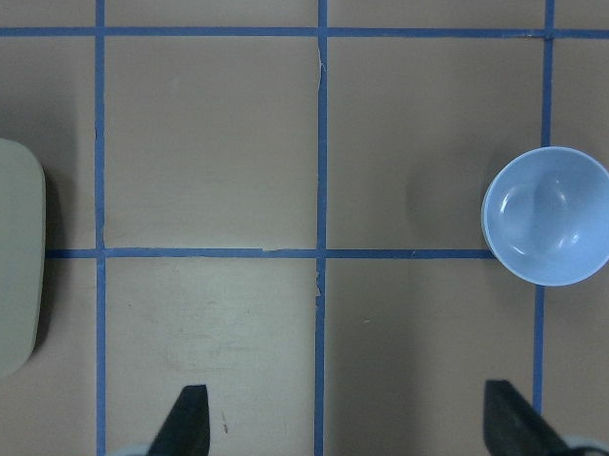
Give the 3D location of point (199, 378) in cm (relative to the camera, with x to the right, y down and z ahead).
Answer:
(-11.7, 16.8, 51.1)

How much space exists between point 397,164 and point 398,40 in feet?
0.420

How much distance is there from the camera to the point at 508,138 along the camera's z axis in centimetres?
48.3

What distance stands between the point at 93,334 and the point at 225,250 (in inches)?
6.98

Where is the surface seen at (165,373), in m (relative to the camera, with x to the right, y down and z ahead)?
(-0.155, 0.163, 0.513)

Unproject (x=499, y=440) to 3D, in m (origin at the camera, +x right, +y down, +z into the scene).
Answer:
(0.055, 0.060, 0.127)

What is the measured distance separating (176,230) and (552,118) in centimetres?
42.1

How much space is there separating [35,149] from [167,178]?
14.3 centimetres

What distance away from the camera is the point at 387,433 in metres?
0.515

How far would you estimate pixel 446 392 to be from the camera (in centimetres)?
51.0

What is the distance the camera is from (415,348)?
506mm

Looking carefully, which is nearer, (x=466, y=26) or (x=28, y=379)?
(x=466, y=26)

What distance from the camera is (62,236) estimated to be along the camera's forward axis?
0.500 m

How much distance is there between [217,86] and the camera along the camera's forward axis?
1.581 ft

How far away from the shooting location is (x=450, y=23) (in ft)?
1.542

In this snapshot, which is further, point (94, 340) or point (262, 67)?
point (94, 340)

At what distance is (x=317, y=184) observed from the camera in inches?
19.31

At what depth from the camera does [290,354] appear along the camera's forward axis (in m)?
0.508

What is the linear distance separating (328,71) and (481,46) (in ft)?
0.531

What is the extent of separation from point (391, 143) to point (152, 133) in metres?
0.254
